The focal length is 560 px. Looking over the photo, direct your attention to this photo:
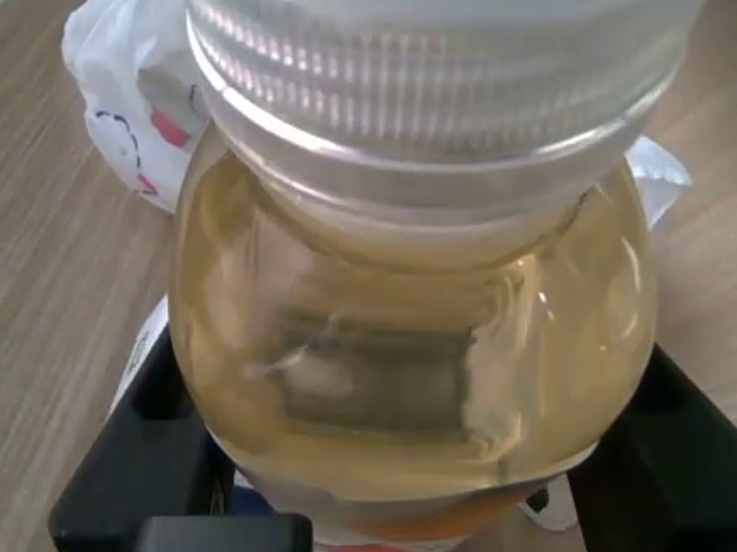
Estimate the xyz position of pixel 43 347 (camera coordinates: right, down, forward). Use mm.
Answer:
(-145, 32, 238)

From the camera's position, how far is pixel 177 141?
0.266m

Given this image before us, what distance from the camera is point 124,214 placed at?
29.6 cm

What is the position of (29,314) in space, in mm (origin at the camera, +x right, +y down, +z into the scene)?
(-154, 17, 242)

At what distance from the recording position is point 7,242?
25.1cm

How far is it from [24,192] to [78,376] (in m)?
0.102

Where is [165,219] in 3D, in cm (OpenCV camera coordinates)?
(-11.5, -3.2, 30.8)

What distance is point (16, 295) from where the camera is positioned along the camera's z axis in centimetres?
24.2

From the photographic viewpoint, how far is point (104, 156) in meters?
0.302

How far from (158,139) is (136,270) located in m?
0.068

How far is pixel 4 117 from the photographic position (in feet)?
0.927

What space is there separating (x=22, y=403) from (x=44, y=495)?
0.039m

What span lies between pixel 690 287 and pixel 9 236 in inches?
16.38

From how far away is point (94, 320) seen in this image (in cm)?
25.7

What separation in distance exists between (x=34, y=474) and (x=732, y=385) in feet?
1.234

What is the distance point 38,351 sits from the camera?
23.6 centimetres

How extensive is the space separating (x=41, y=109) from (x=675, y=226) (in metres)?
0.429

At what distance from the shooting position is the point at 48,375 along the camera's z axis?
0.768ft
